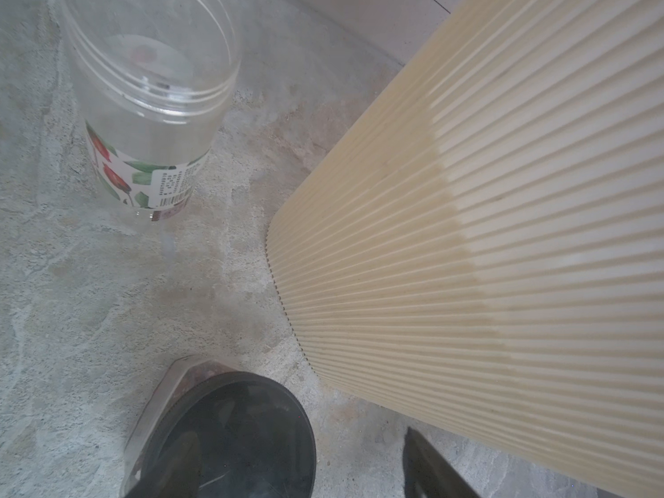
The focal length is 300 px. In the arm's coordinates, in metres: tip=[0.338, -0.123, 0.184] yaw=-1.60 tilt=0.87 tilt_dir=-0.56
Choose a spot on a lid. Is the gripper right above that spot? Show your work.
Lid: at (231, 447)
Spot straight below the gripper: (241, 409)
Gap right in the image: about -0.004 m
Gap up in the image: about -0.015 m
Image right, in the arm's axes = (cos(yaw), sin(yaw)) = (cos(-1.60), sin(-1.60)) = (-0.029, -1.000)
Image up, in the arm's axes = (-sin(yaw), cos(yaw)) = (1.000, -0.029)
Move = gap right * image right + gap up * image up = -0.004 * (-0.029, -1.000) + (-0.015) * (1.000, -0.029) = (-0.015, 0.004) m
Goal = tip + move = (0.338, -0.123) + (-0.015, 0.004) = (0.323, -0.119) m
Distance to move = sqrt((-0.015)^2 + 0.004^2) = 0.016 m
Lined up (within 0.02 m)? 0.016 < 0.02, so yes
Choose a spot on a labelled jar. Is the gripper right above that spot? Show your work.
Labelled jar: at (153, 114)
Spot straight below the gripper: (241, 409)
Gap right in the image: about -0.053 m
Gap up in the image: about 0.109 m
Image right, in the arm's axes = (cos(yaw), sin(yaw)) = (cos(-1.60), sin(-1.60)) = (-0.029, -1.000)
Image up, in the arm's axes = (-sin(yaw), cos(yaw)) = (1.000, -0.029)
Move = gap right * image right + gap up * image up = -0.053 * (-0.029, -1.000) + 0.109 * (1.000, -0.029) = (0.111, 0.050) m
Goal = tip + move = (0.338, -0.123) + (0.111, 0.050) = (0.449, -0.073) m
Distance to move = sqrt(0.111^2 + 0.050^2) = 0.122 m
Lined up (within 0.02 m)? 0.122 >= 0.02, so no
